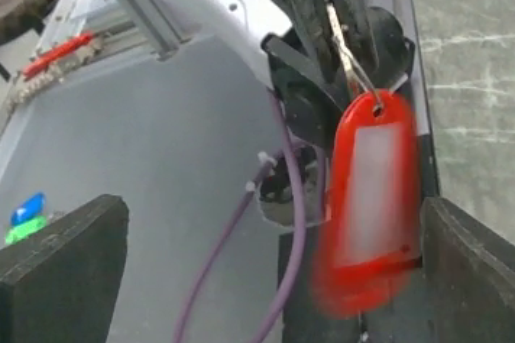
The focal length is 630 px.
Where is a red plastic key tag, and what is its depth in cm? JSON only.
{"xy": [366, 249], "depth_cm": 13.0}
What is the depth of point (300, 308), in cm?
43.9
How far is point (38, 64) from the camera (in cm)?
88.6
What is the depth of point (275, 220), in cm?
50.1
